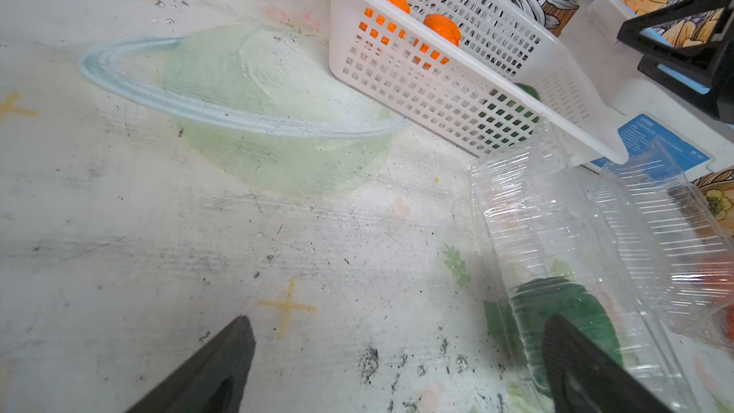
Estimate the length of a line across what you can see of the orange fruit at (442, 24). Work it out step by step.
True span ≈ 5.0 cm
Edge pixels: (428, 15), (460, 37)
Apparent span = √((460 − 428)² + (37 − 15)²) = 39 px
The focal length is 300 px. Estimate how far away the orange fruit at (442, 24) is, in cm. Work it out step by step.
Distance from the camera = focal length × true span ÷ apparent span = 300 × 5.0 ÷ 39 = 38.5 cm
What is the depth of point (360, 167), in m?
0.26
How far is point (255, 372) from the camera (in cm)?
15.0
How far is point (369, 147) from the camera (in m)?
0.28
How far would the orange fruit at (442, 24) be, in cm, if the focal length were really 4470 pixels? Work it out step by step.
Distance from the camera = focal length × true span ÷ apparent span = 4470 × 5.0 ÷ 39 = 573.1 cm
